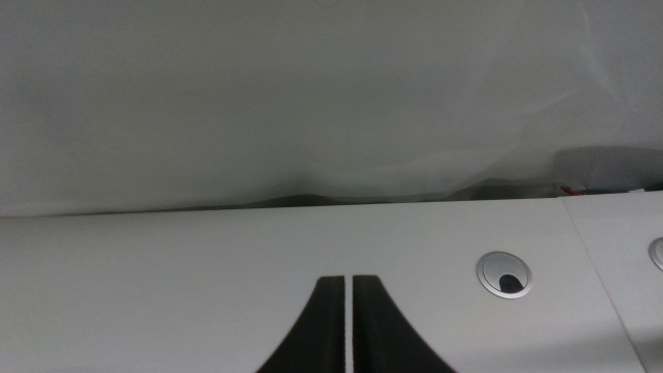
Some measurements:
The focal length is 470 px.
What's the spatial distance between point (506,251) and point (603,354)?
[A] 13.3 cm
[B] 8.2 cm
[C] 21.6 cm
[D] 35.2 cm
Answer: [A] 13.3 cm
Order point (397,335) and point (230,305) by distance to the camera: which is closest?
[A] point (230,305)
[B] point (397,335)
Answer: [B] point (397,335)
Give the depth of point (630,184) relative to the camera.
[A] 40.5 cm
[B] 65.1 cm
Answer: [B] 65.1 cm
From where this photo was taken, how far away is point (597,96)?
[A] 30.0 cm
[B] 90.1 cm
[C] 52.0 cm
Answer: [C] 52.0 cm
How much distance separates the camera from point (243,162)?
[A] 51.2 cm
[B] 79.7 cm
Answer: [A] 51.2 cm
